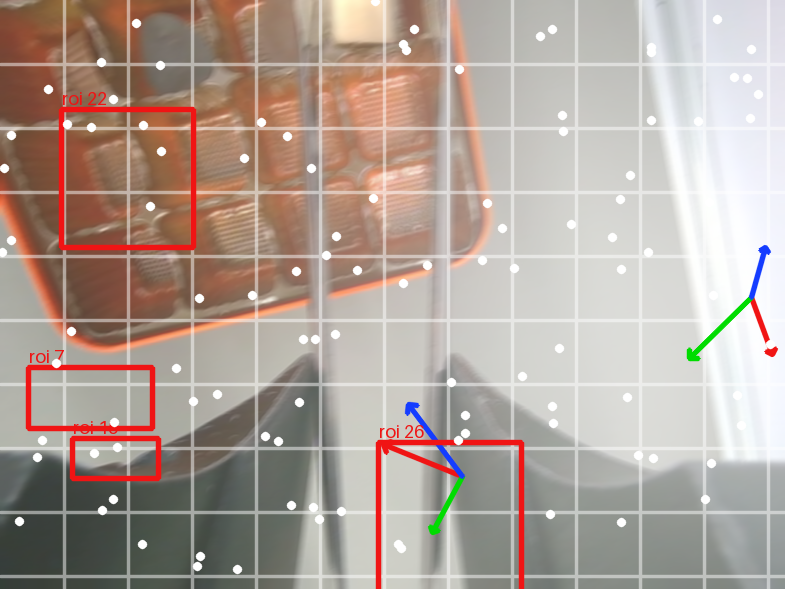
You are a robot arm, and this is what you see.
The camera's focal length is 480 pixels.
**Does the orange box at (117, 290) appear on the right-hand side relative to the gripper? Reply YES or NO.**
NO.

